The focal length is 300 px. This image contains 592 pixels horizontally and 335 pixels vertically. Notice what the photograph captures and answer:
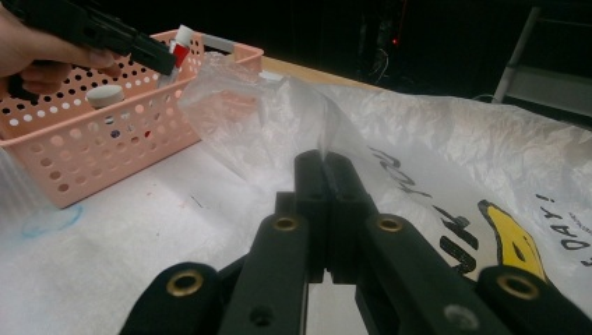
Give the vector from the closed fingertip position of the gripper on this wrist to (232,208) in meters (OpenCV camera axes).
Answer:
(-0.068, 0.032, 0.171)

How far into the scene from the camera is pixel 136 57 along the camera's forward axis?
289 mm

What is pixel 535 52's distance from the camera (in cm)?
128.7

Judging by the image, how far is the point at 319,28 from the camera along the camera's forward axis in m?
1.43

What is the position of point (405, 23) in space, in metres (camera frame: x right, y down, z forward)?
(0.641, -0.840, 1.758)

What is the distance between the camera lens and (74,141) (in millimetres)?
269

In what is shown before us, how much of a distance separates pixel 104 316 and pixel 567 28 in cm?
167.4

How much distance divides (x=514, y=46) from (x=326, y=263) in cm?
166.4

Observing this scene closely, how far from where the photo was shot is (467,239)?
0.24m

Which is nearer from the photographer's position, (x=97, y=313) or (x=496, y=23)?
(x=97, y=313)

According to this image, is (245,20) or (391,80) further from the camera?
(391,80)

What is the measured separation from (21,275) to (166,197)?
0.12 meters

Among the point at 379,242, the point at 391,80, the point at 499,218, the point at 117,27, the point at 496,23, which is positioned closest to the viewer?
the point at 379,242

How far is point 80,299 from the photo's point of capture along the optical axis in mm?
216

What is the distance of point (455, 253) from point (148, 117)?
0.31 m

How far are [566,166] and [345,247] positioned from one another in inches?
10.98

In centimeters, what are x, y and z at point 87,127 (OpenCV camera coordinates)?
(-18.8, -3.6, 27.2)

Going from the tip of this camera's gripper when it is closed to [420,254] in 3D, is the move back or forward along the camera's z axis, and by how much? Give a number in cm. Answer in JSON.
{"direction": "back", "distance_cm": 5.1}

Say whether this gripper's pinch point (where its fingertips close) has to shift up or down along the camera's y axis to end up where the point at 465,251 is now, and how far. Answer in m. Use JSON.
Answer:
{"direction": "down", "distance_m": 0.057}

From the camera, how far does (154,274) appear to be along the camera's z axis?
23.0 centimetres

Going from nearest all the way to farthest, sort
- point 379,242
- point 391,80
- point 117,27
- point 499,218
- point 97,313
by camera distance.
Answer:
point 379,242 < point 97,313 < point 499,218 < point 117,27 < point 391,80

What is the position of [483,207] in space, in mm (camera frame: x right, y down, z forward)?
(159, 34, 254)

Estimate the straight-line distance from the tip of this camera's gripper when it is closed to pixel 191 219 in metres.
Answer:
0.20

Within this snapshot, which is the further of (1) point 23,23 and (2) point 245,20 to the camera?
(2) point 245,20

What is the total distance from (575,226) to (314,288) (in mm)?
209

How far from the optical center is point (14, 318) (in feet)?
0.68

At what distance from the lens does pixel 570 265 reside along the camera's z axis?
217 millimetres
